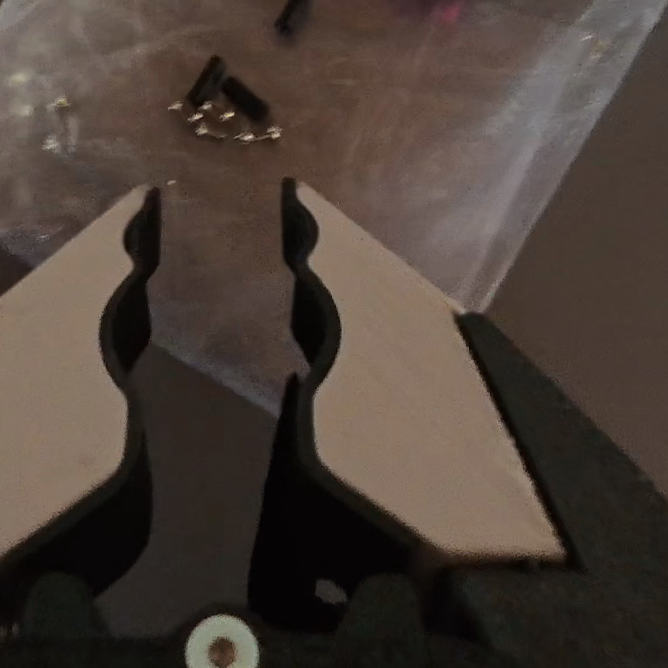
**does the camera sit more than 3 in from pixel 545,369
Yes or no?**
Yes.

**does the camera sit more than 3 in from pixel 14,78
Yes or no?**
Yes.

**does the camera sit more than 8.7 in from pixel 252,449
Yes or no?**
No.

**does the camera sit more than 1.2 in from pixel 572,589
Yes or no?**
Yes.

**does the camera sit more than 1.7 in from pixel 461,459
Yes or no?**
Yes.

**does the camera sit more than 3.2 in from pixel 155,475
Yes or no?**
Yes.

